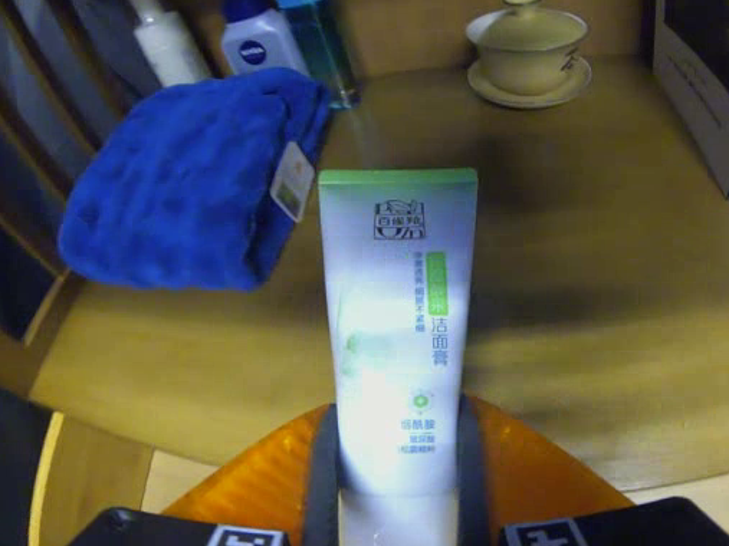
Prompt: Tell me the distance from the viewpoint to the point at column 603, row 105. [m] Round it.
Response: 0.29 m

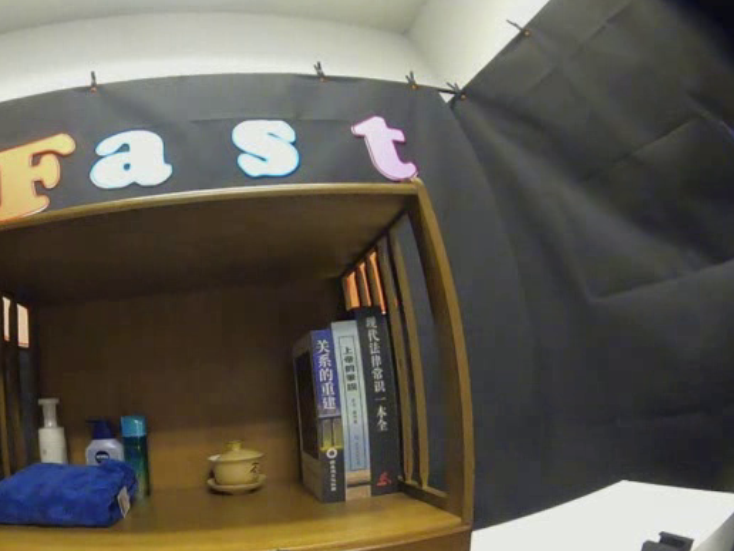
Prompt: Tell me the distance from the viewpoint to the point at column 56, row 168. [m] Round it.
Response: 1.11 m

